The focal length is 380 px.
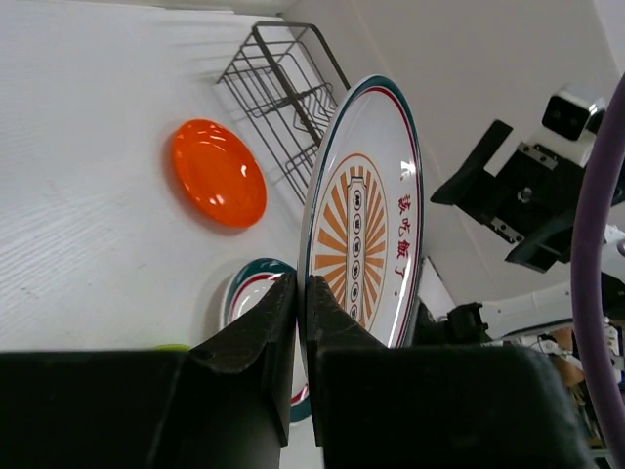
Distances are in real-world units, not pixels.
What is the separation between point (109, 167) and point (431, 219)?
0.836 m

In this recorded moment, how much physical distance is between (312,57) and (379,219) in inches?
34.13

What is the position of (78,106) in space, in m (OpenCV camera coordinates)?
(-0.233, -0.131, 0.371)

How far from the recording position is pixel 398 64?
34.88 inches

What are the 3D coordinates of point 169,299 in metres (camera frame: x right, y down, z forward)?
(-0.145, 0.059, 0.377)

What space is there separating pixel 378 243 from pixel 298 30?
0.883 m

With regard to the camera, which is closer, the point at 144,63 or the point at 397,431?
the point at 397,431

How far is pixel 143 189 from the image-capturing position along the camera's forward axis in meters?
0.398

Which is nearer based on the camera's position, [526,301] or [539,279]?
[526,301]

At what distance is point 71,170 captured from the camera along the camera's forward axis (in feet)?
1.122

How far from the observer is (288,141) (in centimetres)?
68.6

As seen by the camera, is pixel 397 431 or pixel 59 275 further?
pixel 59 275

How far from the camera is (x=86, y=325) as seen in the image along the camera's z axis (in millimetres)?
306

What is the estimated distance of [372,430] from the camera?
0.029 m

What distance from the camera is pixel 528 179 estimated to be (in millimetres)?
391

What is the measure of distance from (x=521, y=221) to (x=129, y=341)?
401mm

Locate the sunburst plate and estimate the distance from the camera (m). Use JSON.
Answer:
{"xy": [366, 220], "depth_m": 0.179}

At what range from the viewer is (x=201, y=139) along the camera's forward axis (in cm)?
48.5
